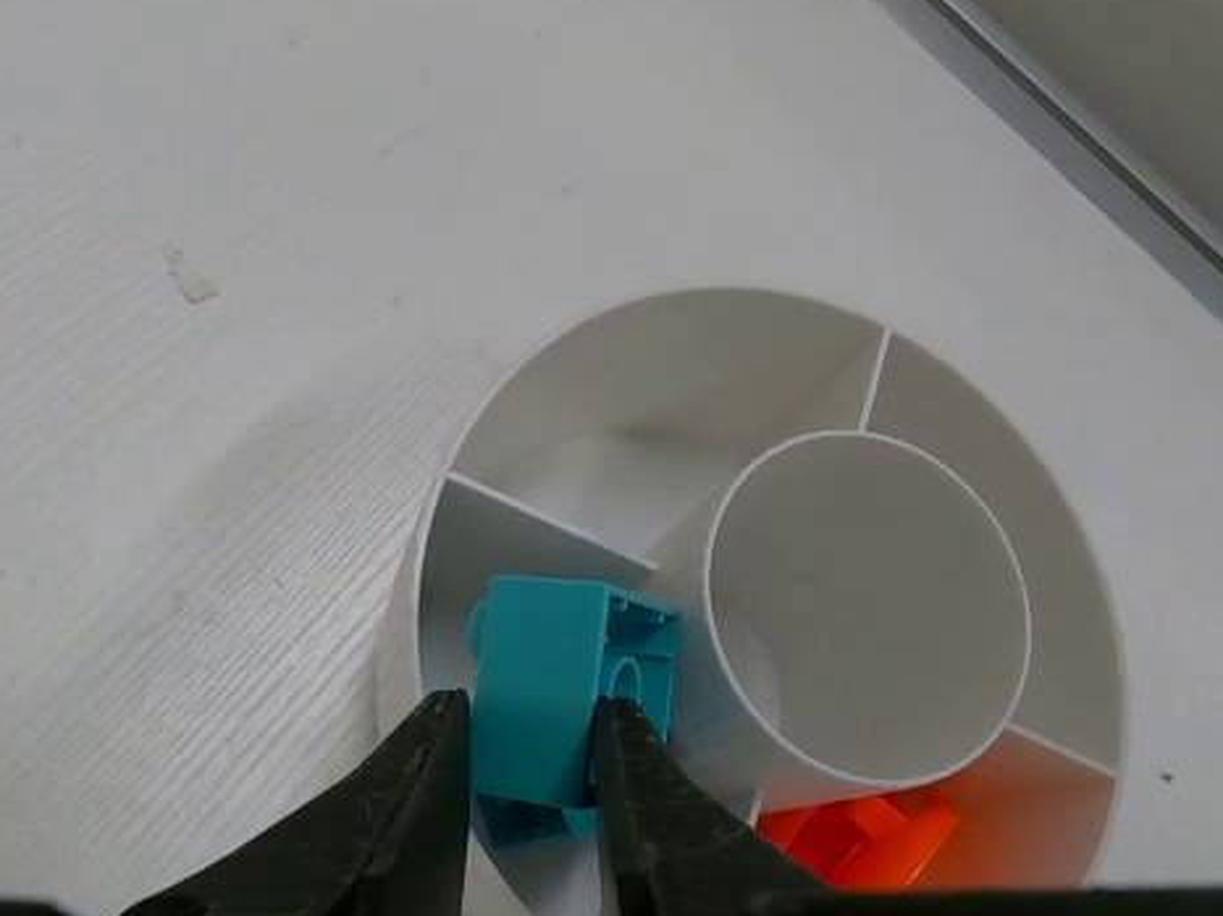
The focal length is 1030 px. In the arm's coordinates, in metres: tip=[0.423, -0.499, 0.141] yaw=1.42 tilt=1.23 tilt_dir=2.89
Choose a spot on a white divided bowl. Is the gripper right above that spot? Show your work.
White divided bowl: pixel (604, 458)
Where the gripper would land: (528, 717)
Gap right in the picture ≈ 0.044 m
Gap up in the picture ≈ 0.093 m
Picture right, in the arm's axes = (cos(yaw), sin(yaw)) = (cos(1.42), sin(1.42)) = (0.150, 0.989)
Picture up, in the arm's axes = (-sin(yaw), cos(yaw)) = (-0.989, 0.150)
Move = gap right * picture right + gap up * picture up = 0.044 * (0.150, 0.989) + 0.093 * (-0.989, 0.150) = (-0.085, 0.057) m
Target = tip + move = (0.423, -0.499) + (-0.085, 0.057) = (0.338, -0.442) m
Length of the move = sqrt((-0.085)^2 + 0.057^2) = 0.102 m
Lined up (within 0.02 m)? 0.102 >= 0.02, so no
